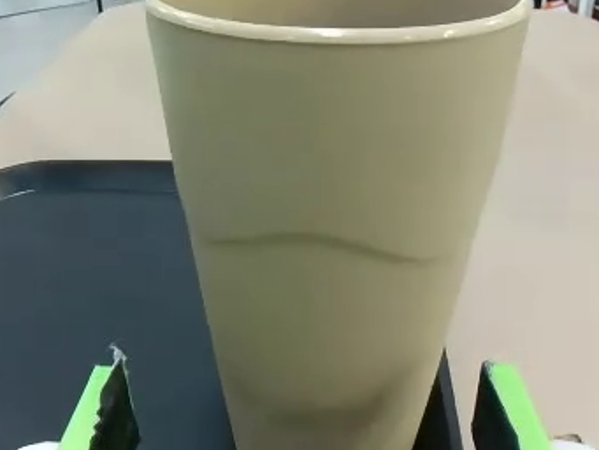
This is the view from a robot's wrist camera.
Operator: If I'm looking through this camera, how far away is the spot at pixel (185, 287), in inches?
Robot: 11.5 in
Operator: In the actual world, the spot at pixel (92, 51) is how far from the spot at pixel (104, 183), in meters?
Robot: 0.269 m
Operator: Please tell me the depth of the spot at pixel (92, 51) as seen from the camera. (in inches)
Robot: 22.5 in
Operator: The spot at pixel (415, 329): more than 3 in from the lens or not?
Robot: yes
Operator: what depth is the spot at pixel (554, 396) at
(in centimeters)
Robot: 23.8 cm
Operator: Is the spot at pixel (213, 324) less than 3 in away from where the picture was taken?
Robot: no
